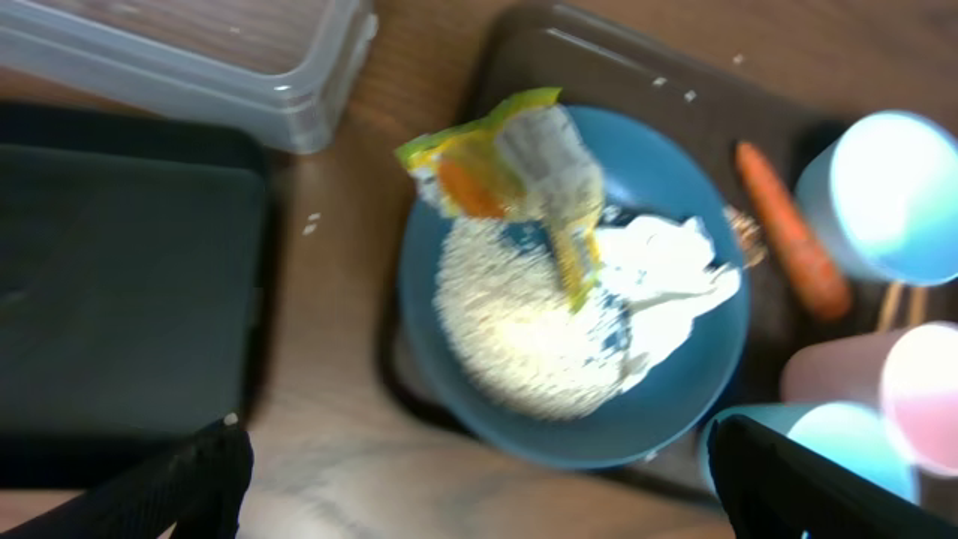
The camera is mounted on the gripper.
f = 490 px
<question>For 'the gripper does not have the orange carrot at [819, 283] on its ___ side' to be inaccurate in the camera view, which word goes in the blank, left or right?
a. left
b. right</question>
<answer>b.</answer>
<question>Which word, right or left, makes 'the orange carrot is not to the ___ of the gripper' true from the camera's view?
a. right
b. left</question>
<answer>b.</answer>
